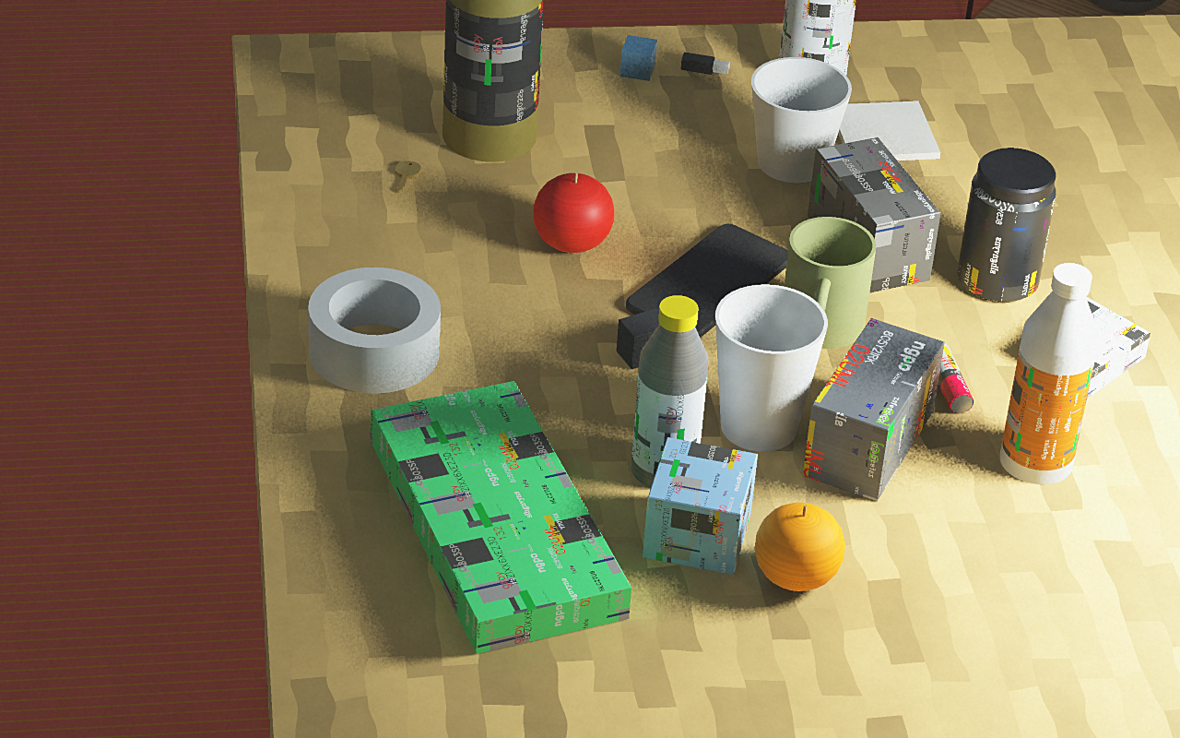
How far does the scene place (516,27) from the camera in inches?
102.23

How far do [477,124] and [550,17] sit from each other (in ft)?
5.401

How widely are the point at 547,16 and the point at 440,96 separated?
1543 millimetres

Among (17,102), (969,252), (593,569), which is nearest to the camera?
(593,569)

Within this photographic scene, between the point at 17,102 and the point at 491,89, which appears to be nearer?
the point at 491,89

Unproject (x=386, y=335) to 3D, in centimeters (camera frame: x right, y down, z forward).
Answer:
(-16.7, -2.8, 239.6)

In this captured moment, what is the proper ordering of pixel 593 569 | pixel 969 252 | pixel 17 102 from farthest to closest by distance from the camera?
pixel 17 102 > pixel 969 252 > pixel 593 569

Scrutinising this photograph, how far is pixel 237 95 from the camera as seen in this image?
2.745 metres

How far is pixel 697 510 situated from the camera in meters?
2.230

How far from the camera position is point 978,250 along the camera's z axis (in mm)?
2527

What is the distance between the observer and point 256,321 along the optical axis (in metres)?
2.479

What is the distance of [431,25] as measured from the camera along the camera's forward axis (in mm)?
4244

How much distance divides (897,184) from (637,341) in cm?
29.4

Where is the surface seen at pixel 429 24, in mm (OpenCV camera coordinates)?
(-235, -502, 4246)

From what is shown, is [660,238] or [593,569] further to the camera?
[660,238]

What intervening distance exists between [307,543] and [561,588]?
0.701 ft

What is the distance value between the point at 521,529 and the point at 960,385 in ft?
1.387

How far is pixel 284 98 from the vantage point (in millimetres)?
2745

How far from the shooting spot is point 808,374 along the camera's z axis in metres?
2.335

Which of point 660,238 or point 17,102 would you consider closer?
point 660,238

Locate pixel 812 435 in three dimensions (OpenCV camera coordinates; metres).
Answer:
(0.178, 0.053, 2.330)

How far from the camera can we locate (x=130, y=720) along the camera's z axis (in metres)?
3.128
